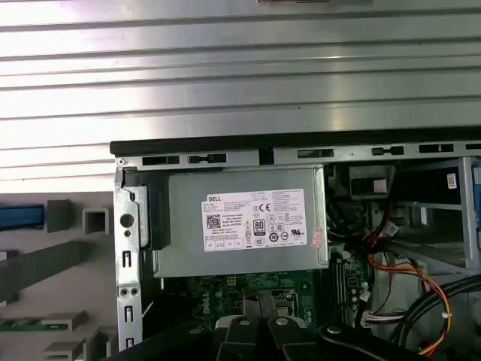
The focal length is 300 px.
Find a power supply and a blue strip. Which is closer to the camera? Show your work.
Power supply: pixel (240, 221), depth ≈ 22.3 cm
Blue strip: pixel (22, 216), depth ≈ 30.1 cm
Comparison: 22.3 < 30.1
Closer: power supply
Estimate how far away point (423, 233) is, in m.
0.365
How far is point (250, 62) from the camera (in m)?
0.388
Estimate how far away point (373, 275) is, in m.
0.354
